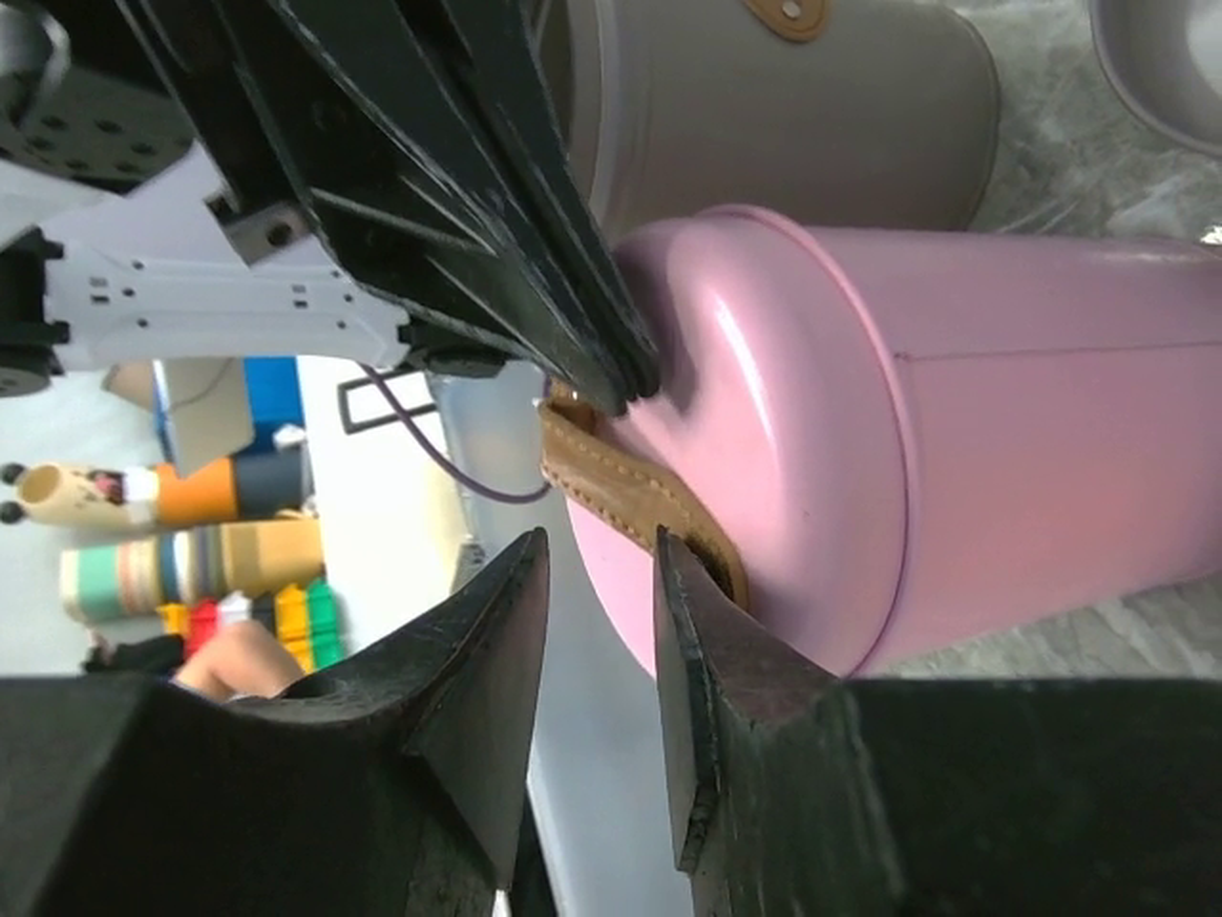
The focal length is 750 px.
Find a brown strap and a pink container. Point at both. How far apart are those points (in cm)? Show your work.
Brown strap: at (634, 495), depth ≈ 15.4 cm
Pink container: at (948, 438), depth ≈ 12.8 cm
Difference in the image plane ≈ 5.5 cm
Depth difference = 15.4 − 12.8 = 2.6 cm
Distance = √(difference in the image plane² + depth difference²) = √(5.5² + 2.6²) = 6.1 cm
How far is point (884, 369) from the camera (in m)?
0.125
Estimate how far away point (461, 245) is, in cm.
14.4
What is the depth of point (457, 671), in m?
0.080
